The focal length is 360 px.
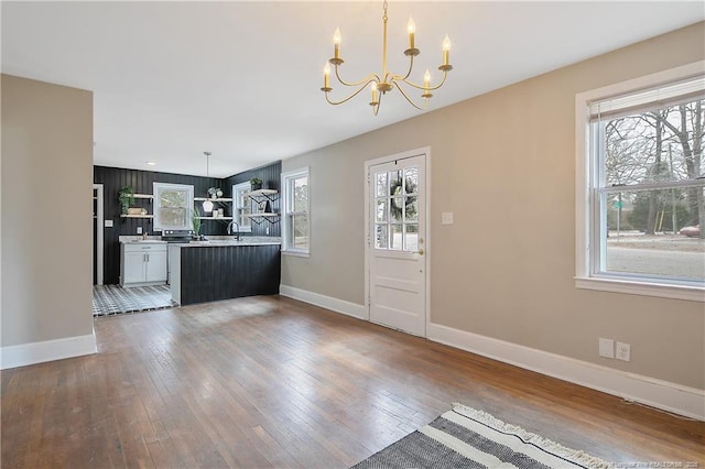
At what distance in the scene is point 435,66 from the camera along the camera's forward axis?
289 centimetres

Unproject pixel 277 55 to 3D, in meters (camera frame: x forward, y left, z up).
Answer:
(2.68, 0.56, 1.33)

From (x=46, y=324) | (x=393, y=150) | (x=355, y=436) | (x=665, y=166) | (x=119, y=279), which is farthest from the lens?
(x=119, y=279)

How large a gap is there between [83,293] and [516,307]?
3.94 metres

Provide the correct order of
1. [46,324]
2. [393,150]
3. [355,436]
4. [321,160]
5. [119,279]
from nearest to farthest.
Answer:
[355,436], [46,324], [393,150], [321,160], [119,279]

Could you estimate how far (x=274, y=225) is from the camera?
6.77 meters

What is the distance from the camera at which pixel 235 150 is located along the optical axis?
582 cm

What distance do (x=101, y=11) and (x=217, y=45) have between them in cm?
67

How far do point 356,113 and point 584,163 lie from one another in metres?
2.27

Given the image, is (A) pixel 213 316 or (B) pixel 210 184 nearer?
(A) pixel 213 316

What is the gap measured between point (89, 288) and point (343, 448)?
2.88 m

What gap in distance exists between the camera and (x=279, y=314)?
493cm

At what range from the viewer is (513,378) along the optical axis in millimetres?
2848

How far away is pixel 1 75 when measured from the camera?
119 inches

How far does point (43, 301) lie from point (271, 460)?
2.74m

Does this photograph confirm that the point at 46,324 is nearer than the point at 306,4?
No

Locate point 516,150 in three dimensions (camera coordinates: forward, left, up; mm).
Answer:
(3154, -1432, 738)

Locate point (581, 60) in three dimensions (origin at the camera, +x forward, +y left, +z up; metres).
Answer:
(2.74, -1.74, 1.33)

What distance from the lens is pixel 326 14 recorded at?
2188mm

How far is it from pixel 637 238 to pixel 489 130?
4.82 feet

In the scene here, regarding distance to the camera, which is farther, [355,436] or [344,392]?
[344,392]

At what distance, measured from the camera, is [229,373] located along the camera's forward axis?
2920mm

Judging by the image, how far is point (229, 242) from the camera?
627cm
